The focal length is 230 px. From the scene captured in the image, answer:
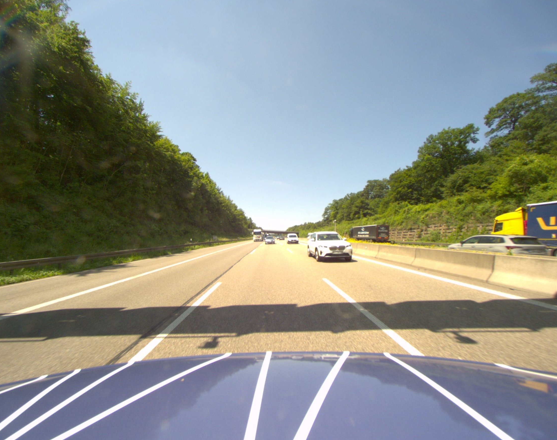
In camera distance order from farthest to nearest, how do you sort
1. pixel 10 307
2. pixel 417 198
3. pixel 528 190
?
pixel 417 198, pixel 528 190, pixel 10 307

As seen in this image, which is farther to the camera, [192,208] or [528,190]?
[192,208]

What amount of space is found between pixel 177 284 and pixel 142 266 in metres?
6.58

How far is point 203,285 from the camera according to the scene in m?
7.61

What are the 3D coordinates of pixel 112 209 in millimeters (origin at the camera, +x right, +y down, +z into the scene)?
(-18068, -1056, 24216)

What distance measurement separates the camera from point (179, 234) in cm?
3510

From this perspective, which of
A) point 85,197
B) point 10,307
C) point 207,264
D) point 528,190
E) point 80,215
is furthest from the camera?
point 528,190

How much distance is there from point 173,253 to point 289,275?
1647 centimetres

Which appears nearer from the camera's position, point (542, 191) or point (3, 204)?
point (3, 204)

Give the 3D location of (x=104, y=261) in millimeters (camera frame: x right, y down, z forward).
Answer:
(-11047, 2612, 13836)

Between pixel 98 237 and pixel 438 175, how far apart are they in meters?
82.5

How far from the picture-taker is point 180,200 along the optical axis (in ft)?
160

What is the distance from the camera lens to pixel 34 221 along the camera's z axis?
1479cm

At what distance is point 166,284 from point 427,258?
1011 centimetres

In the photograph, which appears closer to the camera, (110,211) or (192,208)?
(110,211)

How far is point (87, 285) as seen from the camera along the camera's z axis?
7.99 m

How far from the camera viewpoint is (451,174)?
2514 inches

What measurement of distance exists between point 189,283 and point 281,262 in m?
6.63

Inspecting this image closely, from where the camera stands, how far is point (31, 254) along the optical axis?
1186 centimetres

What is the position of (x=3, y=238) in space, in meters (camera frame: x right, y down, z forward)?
(-14.50, 0.97, 11.40)

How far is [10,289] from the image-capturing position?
7.46m

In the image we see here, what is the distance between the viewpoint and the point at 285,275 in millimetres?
9101

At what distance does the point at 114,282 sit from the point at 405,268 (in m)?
12.1
